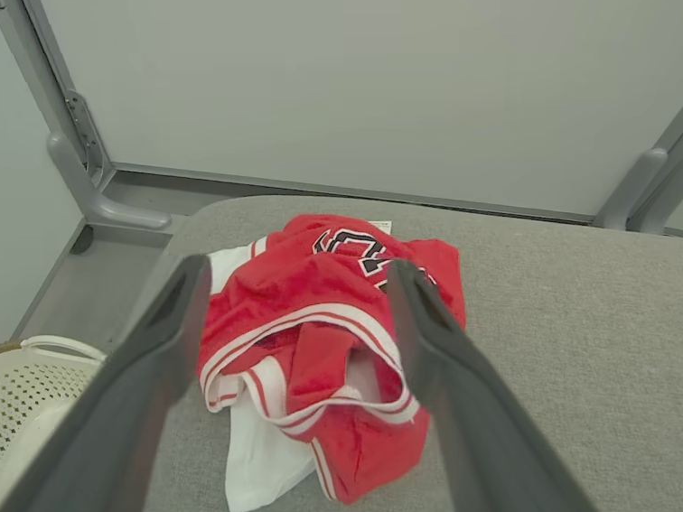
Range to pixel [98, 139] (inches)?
Approximately 31.0 inches.

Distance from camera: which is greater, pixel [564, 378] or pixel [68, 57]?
Pixel [68, 57].

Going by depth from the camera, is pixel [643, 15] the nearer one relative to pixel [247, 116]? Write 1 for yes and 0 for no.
1

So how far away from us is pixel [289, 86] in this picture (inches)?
Approximately 27.1 inches.

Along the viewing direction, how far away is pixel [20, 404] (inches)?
Approximately 21.3 inches.

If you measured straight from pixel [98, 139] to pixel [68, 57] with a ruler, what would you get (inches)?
Approximately 6.3 inches.

